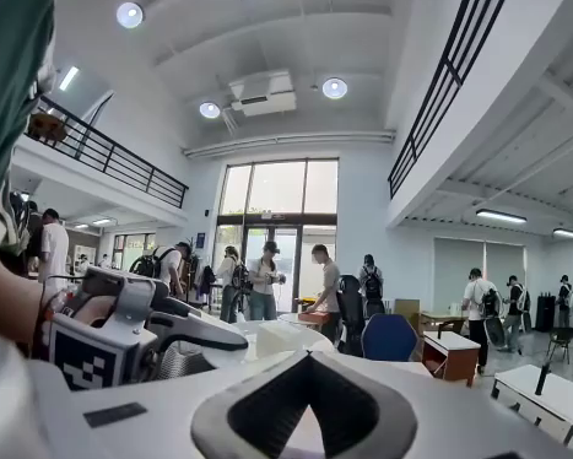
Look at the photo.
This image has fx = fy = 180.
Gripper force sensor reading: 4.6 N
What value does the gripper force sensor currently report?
The gripper force sensor reports 4.6 N.
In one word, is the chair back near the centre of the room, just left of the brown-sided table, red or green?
Blue.
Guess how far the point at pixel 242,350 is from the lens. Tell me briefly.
Roughly 0.16 m from the viewpoint.
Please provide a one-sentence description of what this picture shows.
The picture shows a bright, high-ceilinged indoor space with upper-level railings, where several people, many wearing backpack-like equipment, stand among tables, with gripper hardware visible in the foreground.
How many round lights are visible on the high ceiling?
There are three round lights on the high ceiling.
